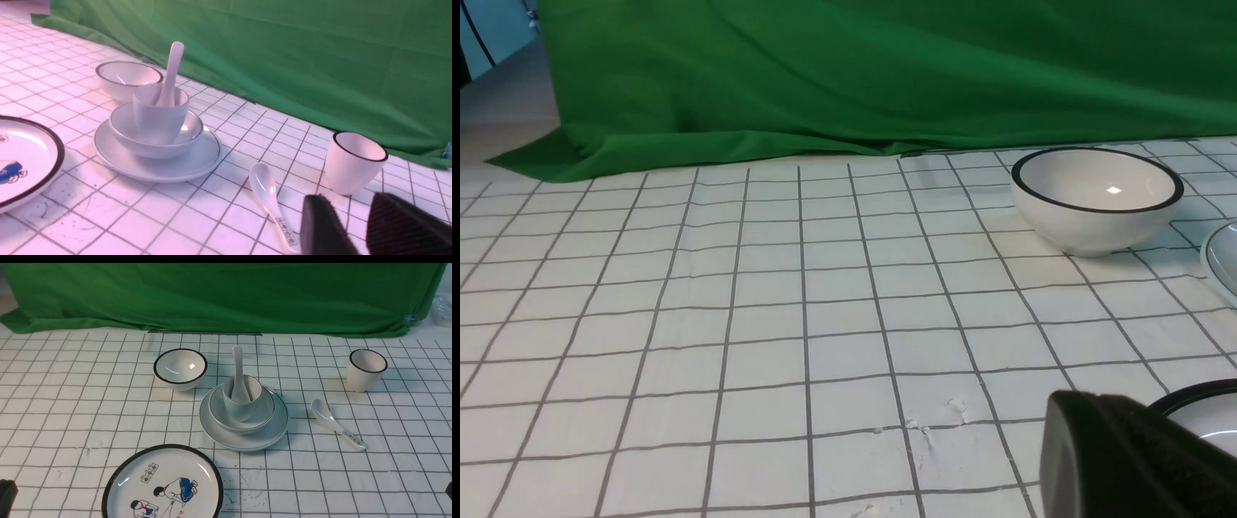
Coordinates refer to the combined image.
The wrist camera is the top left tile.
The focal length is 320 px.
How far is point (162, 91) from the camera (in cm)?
46.0
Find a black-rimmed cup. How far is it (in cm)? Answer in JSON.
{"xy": [354, 163], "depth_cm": 43.4}
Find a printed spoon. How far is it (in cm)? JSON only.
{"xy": [268, 195], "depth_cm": 43.2}
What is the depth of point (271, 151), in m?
0.55
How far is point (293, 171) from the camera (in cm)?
51.3
